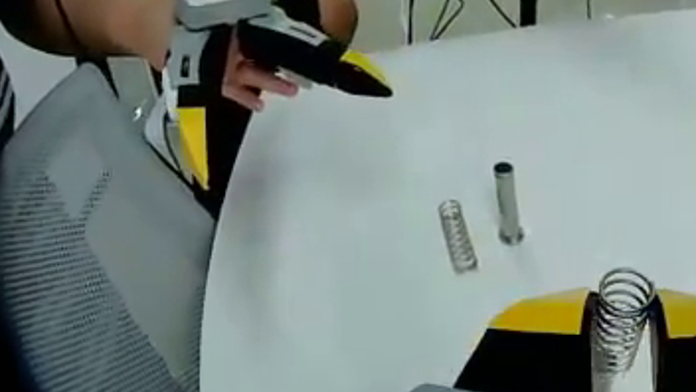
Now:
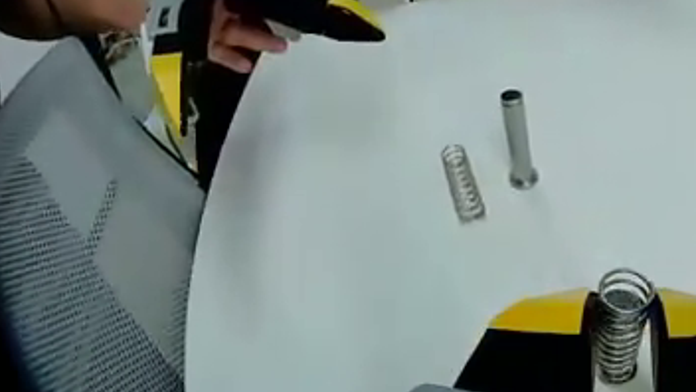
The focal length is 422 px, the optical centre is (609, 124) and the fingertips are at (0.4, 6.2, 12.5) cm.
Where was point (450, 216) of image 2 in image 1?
[445, 266]
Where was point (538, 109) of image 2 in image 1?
[528, 169]
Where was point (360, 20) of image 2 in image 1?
[370, 77]
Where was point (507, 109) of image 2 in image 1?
[499, 180]
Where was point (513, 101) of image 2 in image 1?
[504, 174]
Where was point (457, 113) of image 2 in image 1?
[454, 164]
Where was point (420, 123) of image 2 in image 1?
[419, 172]
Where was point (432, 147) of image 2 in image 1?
[430, 200]
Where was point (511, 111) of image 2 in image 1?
[502, 182]
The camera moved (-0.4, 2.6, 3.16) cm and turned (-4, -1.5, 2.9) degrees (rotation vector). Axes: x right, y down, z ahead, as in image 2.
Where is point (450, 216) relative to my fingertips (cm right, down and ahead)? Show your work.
Same point in image 1: (445, 266)
Lens distortion: too large to triangulate
Depth by eye ≈ 21.0 cm
Right of the camera ≈ -8.5 cm
Down from the camera ≈ 4.9 cm
From the fingertips = (right, down, depth) − fingertips = (-8.5, 4.9, 21.0) − (0.4, 6.2, 12.5) = (-8.9, -1.3, 8.5) cm
If I closed now, would that point be between the fingertips? no
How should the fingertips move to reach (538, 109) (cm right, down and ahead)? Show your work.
Same point in image 1: (528, 169)
Lens distortion: small
Without the rotation = (528, 169) rotated by (4, 1.5, -2.9) degrees = (541, 143)
Parallax in y = 143 − 109 = 34 px
Pixels from centre = 143 − 124 = 19 px
Depth = (focal length × move down − pixels from centre × move ahead) / parallax = (422 × 2.6 − 19 × 3.16) / 34 = (1097.2 − 60.04) / 34 = 1037.16 / 34 = 30.5 cm
Right of the camera = (x − centre x) × depth / focal length = (538 − 609) × 30.5 / 422 = -5.1 cm
Down from the camera = (y − centre y) × depth / focal length = (109 − 124) × 30.5 / 422 = -1.1 cm
From the fingertips = (right, down, depth) − fingertips = (-5.1, -1.1, 30.5) − (0.4, 6.2, 12.5) = (-5.5, -7.3, 18.0) cm
If I closed now, would that point be between the fingertips? no
